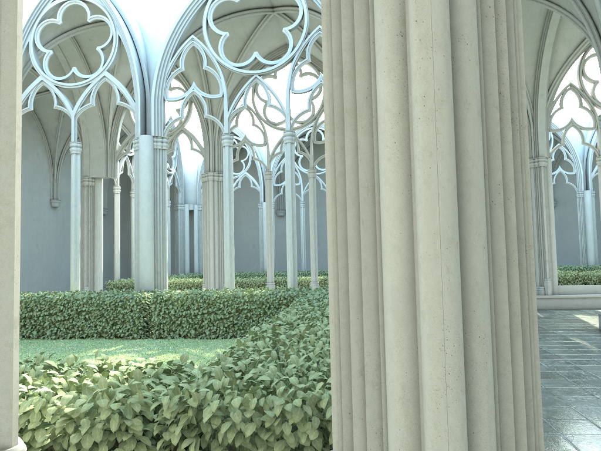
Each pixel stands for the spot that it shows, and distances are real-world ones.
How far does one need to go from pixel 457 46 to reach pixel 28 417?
2.32 m

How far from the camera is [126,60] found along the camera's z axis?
15.1 metres

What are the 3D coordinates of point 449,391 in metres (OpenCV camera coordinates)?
(0.43, 0.48, 1.49)

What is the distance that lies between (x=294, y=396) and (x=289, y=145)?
835cm

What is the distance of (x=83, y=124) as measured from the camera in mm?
15630

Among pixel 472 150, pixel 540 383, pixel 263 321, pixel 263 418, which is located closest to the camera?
pixel 472 150

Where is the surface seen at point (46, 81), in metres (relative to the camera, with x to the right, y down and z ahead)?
(-5.46, -3.09, 11.18)

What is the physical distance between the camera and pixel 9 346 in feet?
6.50

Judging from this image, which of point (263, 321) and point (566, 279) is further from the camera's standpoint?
point (566, 279)

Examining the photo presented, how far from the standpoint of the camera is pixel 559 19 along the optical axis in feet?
42.5

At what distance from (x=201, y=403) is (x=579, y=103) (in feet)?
49.6

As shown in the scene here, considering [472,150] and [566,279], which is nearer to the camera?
[472,150]

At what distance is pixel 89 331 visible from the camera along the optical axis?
965cm

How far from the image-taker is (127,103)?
628 inches

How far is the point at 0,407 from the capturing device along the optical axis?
196cm

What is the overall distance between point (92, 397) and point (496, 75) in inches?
87.4

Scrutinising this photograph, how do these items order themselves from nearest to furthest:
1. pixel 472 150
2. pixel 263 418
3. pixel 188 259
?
pixel 472 150 → pixel 263 418 → pixel 188 259

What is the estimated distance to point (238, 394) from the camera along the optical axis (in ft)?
8.44

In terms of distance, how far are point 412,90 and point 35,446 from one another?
7.25 ft

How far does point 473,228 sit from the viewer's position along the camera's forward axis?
1.60 metres

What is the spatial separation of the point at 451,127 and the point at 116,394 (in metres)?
1.87

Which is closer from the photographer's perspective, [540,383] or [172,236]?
[540,383]

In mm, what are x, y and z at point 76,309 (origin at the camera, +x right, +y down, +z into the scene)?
(-4254, 1600, 9889)
